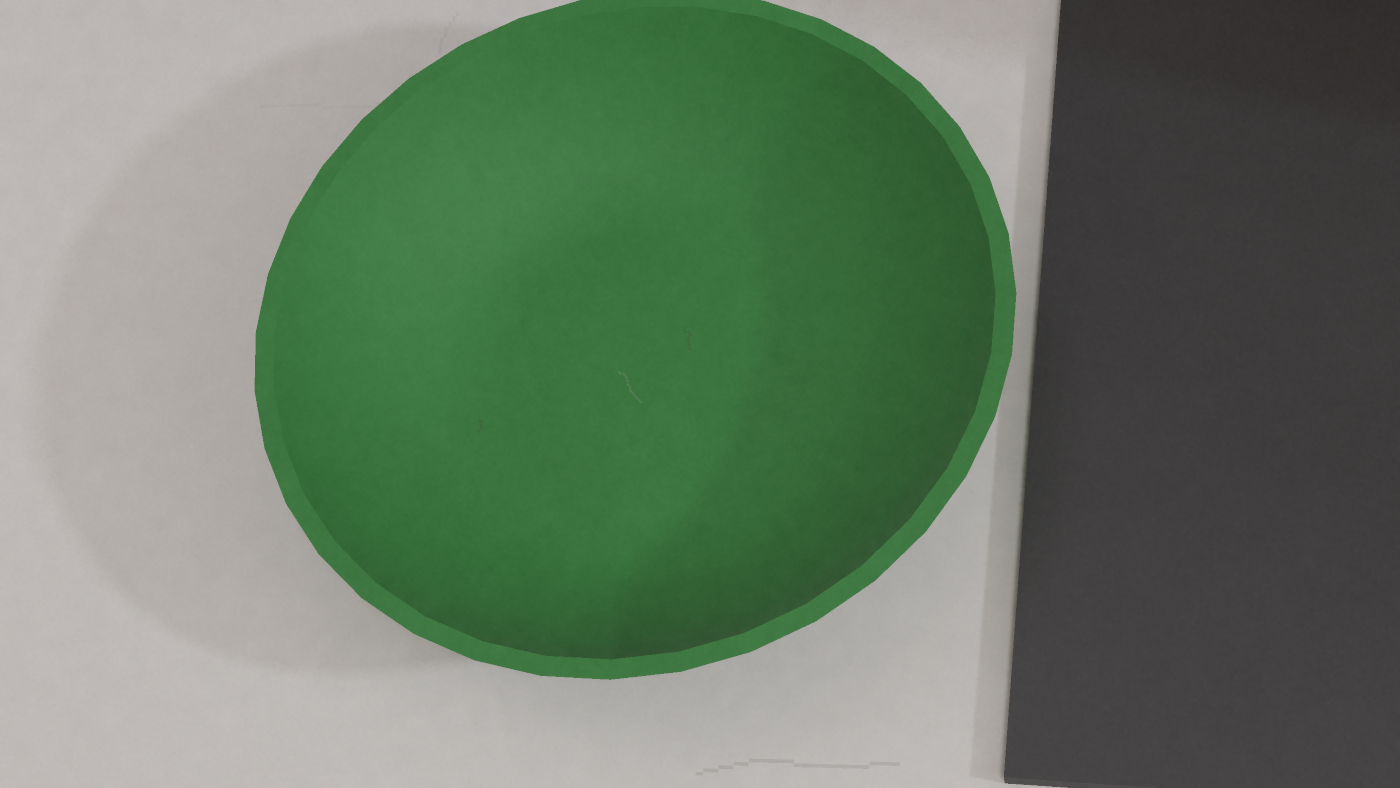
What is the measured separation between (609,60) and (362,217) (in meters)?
0.047

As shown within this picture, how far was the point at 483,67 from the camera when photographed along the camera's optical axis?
1.337ft

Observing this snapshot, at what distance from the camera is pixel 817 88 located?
40.1 cm

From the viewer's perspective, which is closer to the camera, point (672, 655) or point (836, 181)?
point (672, 655)

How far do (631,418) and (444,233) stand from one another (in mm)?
44

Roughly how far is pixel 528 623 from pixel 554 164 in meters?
0.081

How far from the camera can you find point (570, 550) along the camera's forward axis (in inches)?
15.29

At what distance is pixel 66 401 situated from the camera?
1.377 ft

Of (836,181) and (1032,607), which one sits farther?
(836,181)

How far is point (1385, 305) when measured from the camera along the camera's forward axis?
38.6 cm

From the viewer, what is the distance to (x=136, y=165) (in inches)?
17.25

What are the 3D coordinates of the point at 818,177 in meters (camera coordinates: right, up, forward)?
(0.019, 0.034, 0.405)

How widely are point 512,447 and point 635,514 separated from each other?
23mm

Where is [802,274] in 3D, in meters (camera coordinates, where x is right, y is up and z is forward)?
(0.016, 0.019, 0.403)

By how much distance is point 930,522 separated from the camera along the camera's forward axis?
1.177ft

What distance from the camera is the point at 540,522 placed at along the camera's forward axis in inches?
15.42

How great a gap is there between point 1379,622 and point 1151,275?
2.55 inches

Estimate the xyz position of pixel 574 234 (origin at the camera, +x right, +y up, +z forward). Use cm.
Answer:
(-2.0, 2.6, 41.3)

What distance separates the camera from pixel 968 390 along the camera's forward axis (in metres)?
0.371

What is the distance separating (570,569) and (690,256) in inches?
2.20

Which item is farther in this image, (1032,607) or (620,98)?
(620,98)
